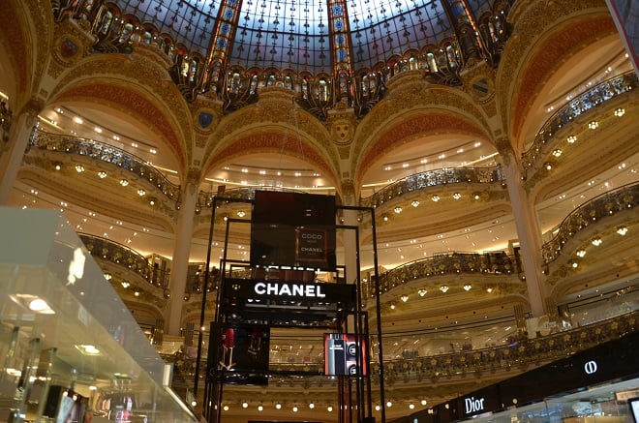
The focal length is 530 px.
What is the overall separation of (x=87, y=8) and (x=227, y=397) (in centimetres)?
1563

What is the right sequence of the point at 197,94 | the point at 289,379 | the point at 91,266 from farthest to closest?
the point at 197,94
the point at 289,379
the point at 91,266

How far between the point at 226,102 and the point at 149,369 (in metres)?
20.3

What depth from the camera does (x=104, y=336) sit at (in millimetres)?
3609

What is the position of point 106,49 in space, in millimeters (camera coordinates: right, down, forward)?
(-8279, -6299, 20812)

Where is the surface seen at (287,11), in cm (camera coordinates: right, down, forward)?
(-152, -937, 2497)

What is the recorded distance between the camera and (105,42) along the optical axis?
20734mm

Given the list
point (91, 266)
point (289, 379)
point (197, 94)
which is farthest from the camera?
point (197, 94)

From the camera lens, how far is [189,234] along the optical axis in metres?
22.3

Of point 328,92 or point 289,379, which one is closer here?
point 289,379

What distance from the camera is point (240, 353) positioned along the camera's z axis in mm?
8688

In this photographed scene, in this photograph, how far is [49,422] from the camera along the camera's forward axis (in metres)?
3.57

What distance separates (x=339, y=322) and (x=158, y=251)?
1806 cm

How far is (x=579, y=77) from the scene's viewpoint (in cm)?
2231

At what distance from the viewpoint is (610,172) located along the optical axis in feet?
66.1

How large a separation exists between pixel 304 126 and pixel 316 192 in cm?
420

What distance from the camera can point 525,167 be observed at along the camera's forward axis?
21.2m

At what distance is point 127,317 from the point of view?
13.0 feet

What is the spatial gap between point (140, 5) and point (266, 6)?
18.5ft

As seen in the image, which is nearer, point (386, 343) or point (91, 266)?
point (91, 266)

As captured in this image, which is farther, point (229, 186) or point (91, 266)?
point (229, 186)

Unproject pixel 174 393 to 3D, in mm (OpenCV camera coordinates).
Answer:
(-1510, 1899, 5574)

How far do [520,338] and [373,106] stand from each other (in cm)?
1138
